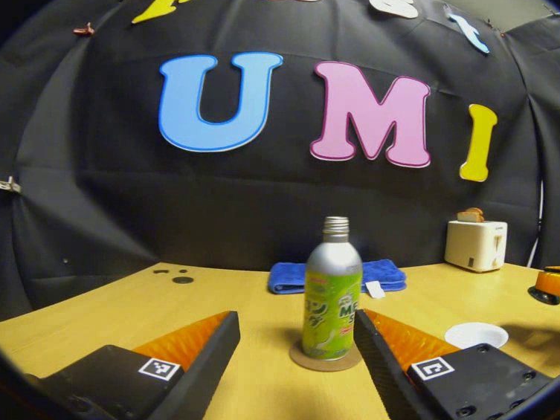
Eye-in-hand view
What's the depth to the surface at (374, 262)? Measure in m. 0.653 m
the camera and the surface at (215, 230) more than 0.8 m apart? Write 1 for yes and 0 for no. 0
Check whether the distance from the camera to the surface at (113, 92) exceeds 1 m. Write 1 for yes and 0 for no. 0
